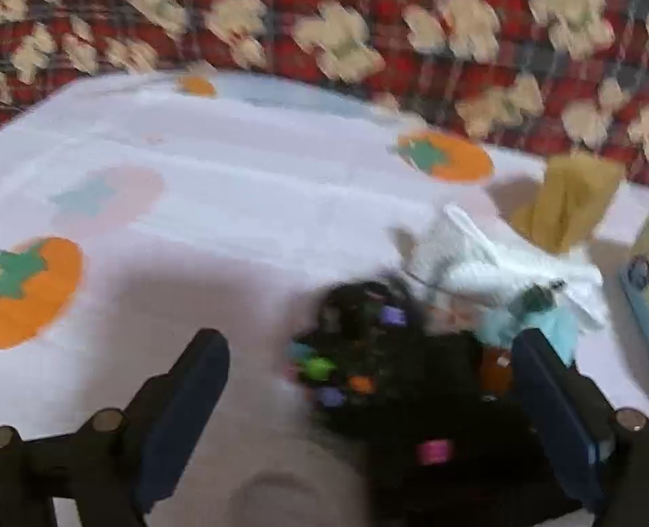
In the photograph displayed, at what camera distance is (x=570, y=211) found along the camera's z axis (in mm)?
231

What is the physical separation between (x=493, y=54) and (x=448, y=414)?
299 millimetres

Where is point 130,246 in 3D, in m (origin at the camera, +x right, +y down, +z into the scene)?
(-0.113, -0.008, 0.225)

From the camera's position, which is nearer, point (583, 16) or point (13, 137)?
point (583, 16)

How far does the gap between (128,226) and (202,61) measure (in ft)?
0.742

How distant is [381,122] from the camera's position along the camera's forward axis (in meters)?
0.369

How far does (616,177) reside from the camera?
238mm

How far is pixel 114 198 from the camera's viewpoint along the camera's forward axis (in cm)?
25.5

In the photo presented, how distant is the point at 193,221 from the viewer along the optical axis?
0.811ft

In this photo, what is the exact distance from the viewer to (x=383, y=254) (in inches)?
9.43

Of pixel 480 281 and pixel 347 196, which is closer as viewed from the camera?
pixel 480 281

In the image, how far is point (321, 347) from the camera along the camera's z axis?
0.457 feet

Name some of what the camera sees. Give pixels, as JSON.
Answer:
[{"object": "black cloth", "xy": [450, 453]}]

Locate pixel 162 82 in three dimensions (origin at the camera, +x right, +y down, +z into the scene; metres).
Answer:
(-0.177, -0.186, 0.391)

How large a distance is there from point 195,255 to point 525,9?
30.4 cm

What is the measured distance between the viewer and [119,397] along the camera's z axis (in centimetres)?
15.6

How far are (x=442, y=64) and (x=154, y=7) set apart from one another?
0.287 meters
